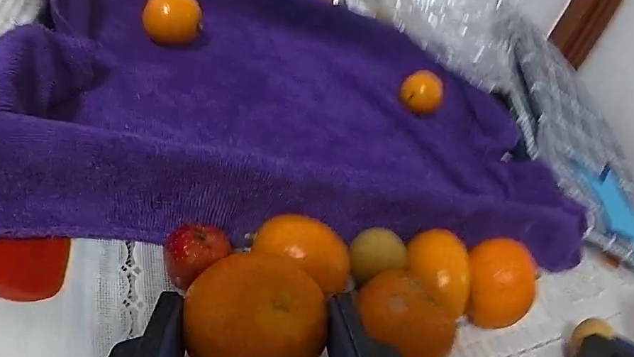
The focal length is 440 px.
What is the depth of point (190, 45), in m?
0.254
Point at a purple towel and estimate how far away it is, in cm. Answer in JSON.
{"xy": [79, 128], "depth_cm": 12.7}
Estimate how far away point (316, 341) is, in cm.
10.7
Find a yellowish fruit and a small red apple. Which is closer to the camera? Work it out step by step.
Yellowish fruit: pixel (378, 250), depth ≈ 16.9 cm
Small red apple: pixel (193, 246), depth ≈ 14.0 cm
Compare the depths: 14.0 < 16.9
Closer: small red apple
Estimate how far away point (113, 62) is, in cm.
21.5
